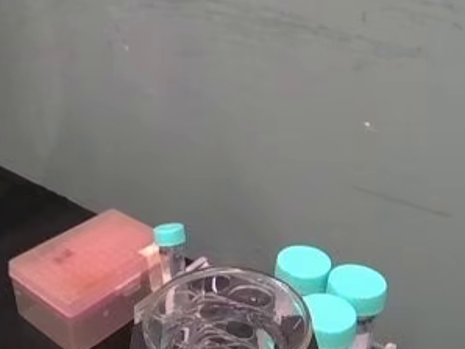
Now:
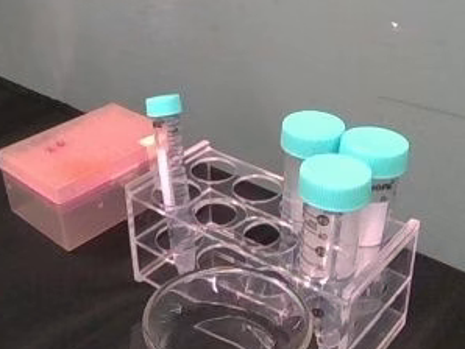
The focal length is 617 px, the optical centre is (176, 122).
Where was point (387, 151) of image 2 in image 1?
[368, 292]
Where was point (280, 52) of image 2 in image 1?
[261, 141]
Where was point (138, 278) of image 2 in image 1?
out of view
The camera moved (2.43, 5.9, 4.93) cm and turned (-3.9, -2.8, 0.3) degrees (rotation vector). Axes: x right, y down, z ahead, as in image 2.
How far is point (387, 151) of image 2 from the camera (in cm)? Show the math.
Same point in image 1: (368, 292)
Lens distortion: small
With the camera's turn undone = (368, 292) rotated by (3.9, 2.8, -0.3) degrees = (399, 249)
Shift in y = 249 − 151 = 98 px
Pixels from centre = 249 − 122 = 127 px
Depth = (focal length × move down − pixels from centre × move ahead) / shift = (617 × 5.9 − 127 × 4.93) / 98 = (3640.3 − 626.11) / 98 = 3014.19 / 98 = 30.8 cm
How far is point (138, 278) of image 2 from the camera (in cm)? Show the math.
Same point in image 1: out of view, so can't triangulate
Estimated depth ≈ 40.9 cm
